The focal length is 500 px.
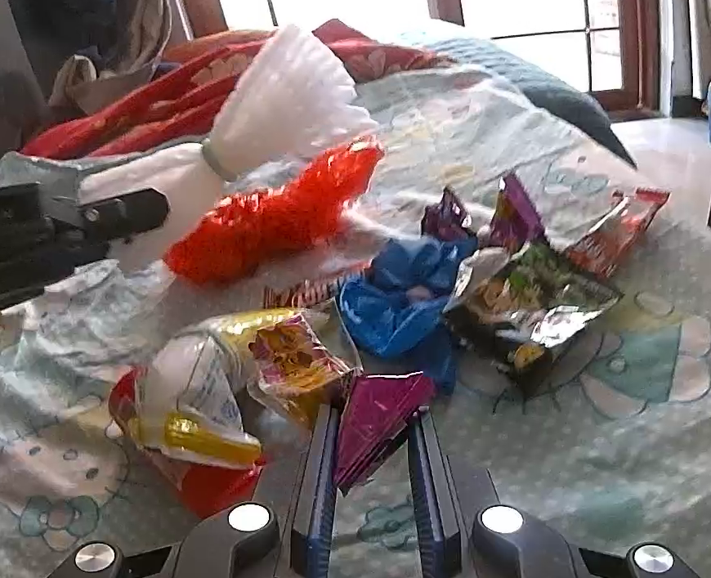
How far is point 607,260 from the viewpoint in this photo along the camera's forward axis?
8.65 inches

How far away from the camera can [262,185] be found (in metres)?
0.376

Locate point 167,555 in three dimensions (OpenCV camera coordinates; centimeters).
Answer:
(-3.2, 4.5, 7.2)

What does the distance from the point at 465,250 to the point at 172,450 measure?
0.150 metres

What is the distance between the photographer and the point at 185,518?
17.1 cm

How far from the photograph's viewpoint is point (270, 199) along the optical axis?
0.287m

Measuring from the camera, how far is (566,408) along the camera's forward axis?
0.174 m

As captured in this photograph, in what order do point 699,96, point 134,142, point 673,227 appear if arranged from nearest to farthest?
point 673,227
point 134,142
point 699,96

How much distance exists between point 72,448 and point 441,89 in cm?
45.6

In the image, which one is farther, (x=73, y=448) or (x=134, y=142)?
(x=134, y=142)

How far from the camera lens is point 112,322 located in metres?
0.288

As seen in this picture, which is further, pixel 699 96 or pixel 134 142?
pixel 699 96

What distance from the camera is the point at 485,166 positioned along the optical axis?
34.6 cm

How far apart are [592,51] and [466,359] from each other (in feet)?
6.600

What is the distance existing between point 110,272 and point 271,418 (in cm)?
20.4

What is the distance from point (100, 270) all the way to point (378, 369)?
25.0 centimetres

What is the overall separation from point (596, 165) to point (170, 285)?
0.297m

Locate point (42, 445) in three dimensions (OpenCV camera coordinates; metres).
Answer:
(-0.164, 0.080, 0.215)

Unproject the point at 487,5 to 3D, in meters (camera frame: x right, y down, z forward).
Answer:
(0.472, -1.041, 1.582)

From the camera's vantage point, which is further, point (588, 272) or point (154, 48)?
point (154, 48)

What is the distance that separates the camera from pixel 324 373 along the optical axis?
13.1 cm

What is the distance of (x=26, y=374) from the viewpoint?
0.884 feet

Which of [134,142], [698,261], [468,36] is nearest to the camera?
[698,261]
